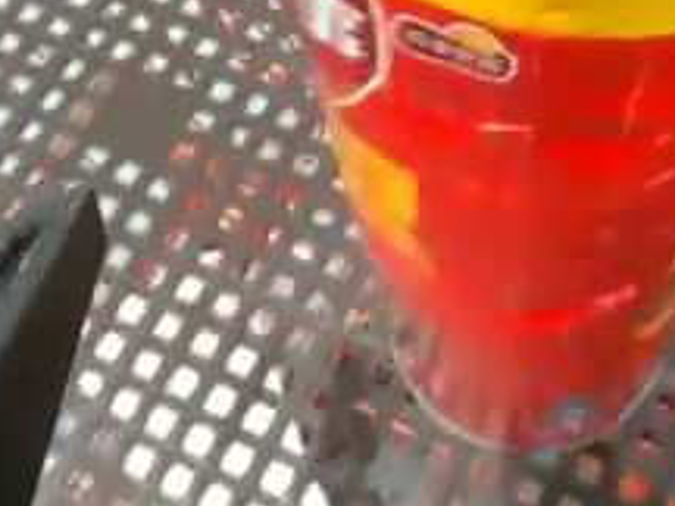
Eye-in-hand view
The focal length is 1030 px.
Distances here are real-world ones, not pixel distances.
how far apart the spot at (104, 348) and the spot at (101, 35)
3.7 in
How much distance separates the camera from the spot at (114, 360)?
10.7 in
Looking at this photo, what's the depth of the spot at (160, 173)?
11.4 in
